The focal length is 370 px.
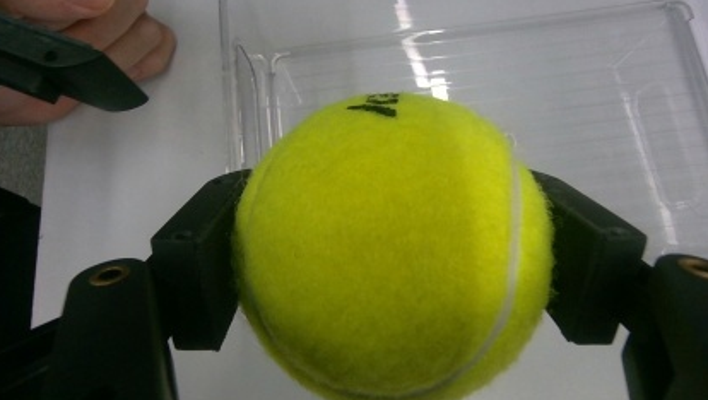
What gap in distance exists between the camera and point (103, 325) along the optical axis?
5.7 centimetres

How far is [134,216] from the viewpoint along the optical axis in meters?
0.21

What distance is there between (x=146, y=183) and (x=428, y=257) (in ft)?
0.68

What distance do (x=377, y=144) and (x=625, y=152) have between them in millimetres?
207

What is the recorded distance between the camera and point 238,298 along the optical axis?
82 millimetres

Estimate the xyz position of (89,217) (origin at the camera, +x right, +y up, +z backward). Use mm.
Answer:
(-154, -10, -215)

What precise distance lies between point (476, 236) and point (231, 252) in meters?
0.05

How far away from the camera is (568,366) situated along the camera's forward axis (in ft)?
0.61

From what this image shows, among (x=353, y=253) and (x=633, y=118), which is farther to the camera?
(x=633, y=118)

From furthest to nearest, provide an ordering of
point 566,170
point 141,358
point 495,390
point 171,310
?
point 566,170
point 495,390
point 171,310
point 141,358

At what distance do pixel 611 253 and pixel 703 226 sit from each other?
0.19 metres

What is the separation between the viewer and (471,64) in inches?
9.00

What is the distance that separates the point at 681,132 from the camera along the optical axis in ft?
0.70

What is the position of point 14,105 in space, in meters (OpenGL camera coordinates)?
(-0.178, 0.050, -0.194)

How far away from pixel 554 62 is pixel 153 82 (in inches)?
9.81

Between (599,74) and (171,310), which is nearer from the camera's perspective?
(171,310)

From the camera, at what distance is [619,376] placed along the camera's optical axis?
184mm

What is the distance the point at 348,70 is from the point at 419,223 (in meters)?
0.18

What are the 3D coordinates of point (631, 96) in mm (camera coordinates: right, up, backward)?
(164, 61, -219)

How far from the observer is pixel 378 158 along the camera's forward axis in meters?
0.07

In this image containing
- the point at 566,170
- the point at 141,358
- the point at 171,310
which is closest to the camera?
the point at 141,358

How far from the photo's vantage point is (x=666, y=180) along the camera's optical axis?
0.21 metres

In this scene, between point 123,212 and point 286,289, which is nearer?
point 286,289
